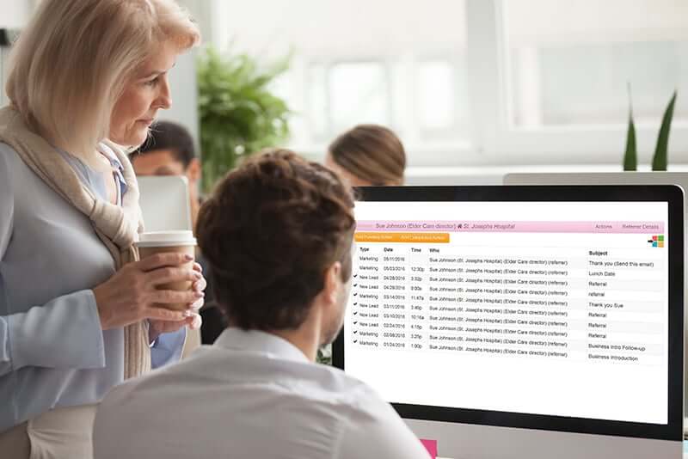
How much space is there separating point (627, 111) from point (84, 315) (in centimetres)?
464

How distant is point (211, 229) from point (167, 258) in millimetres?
481

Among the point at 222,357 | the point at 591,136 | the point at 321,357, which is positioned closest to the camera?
the point at 222,357

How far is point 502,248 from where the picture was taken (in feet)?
7.42

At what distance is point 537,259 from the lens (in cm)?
223

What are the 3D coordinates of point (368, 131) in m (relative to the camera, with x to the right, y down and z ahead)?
(0.08, -0.32, 4.97)

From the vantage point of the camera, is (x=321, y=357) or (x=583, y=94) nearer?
(x=321, y=357)

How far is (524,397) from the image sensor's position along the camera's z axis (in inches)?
88.6

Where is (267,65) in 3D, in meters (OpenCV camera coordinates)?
(-0.37, -0.79, 7.41)

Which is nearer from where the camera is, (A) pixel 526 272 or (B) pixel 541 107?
(A) pixel 526 272

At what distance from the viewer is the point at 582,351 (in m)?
2.20

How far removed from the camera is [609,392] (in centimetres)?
217

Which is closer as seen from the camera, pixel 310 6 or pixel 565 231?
pixel 565 231

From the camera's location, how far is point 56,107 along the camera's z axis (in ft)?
7.31

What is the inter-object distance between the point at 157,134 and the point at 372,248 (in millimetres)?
3845

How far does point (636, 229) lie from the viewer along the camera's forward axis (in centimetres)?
215

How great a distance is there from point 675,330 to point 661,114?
4.37 metres

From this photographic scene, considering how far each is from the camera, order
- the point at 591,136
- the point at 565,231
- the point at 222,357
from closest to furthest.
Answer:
1. the point at 222,357
2. the point at 565,231
3. the point at 591,136

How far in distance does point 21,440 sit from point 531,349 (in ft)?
2.46

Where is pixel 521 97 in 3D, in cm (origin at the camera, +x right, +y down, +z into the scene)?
(78, -58, 678)

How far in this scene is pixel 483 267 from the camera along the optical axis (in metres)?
2.28

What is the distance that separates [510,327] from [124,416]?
76cm

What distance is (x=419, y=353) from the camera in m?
2.34
